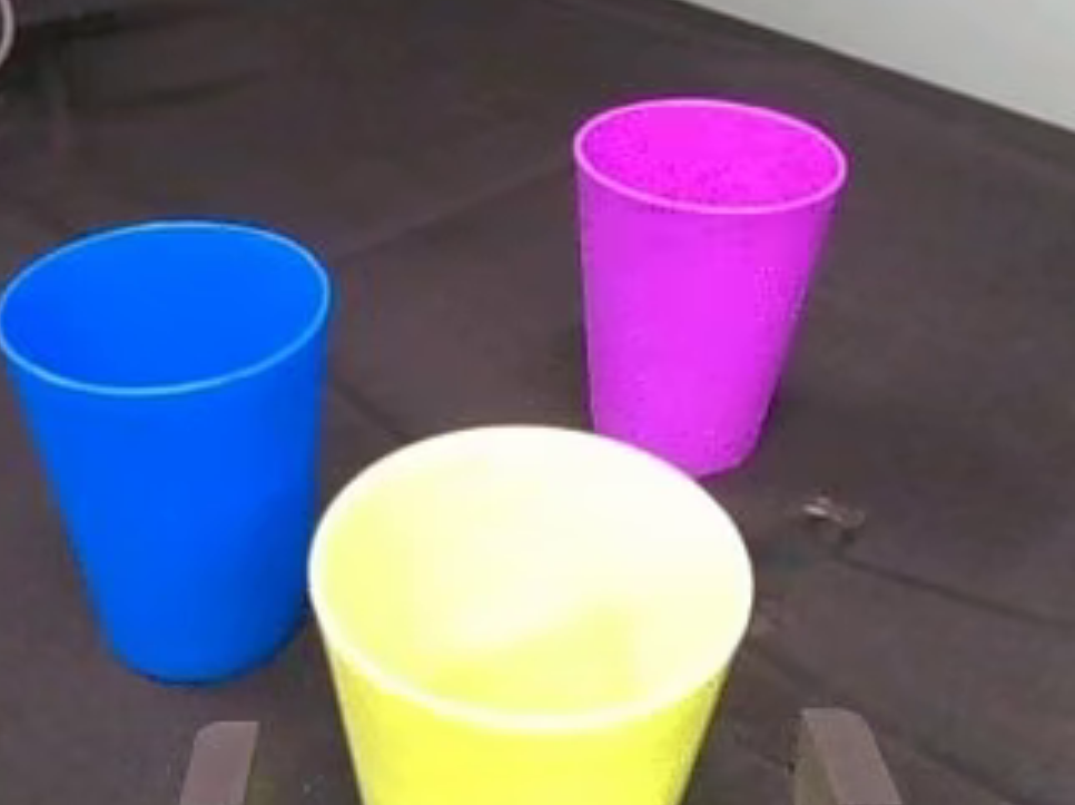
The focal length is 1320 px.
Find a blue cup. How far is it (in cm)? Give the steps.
Location: (161, 339)
Opposite edges: (161, 225), (161, 679)
Span in pixels = 679 - 225 = 454 px
True span ~ 9.5 cm
Depth = focal length * true span / span in pixels = 1320 * 9.5 / 454 = 27.6 cm
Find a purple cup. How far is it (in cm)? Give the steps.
Location: (689, 369)
Opposite edges: (583, 245), (799, 313)
Span in pixels = sqrt((799 - 583)**2 + (313 - 245)**2) = 226 px
True span ~ 5.4 cm
Depth = focal length * true span / span in pixels = 1320 * 5.4 / 226 = 31.5 cm
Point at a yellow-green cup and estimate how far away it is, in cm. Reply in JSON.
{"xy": [535, 589], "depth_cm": 22.1}
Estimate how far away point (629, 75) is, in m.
0.572
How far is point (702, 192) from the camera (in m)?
0.349
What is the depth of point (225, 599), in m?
0.263
